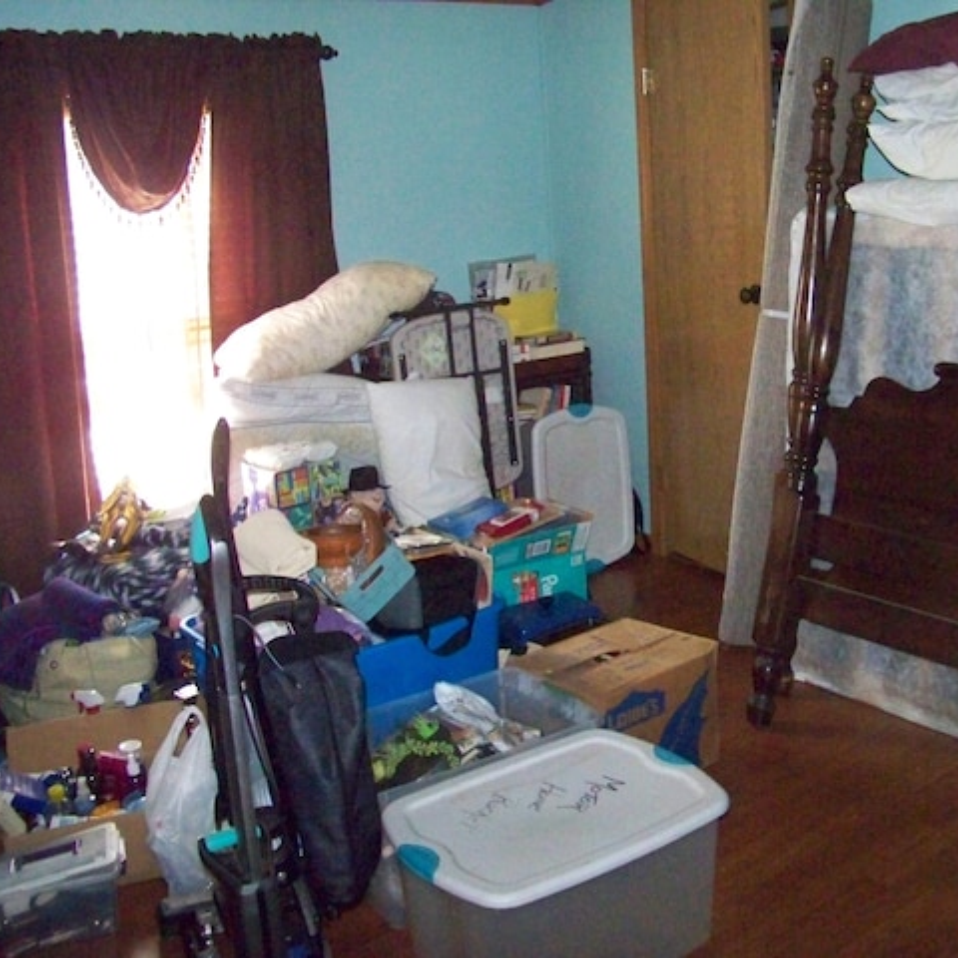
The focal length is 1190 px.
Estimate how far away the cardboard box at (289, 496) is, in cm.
348.8
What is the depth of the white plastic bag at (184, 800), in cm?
240.2
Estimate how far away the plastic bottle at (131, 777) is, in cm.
266.8
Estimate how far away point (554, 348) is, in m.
4.355
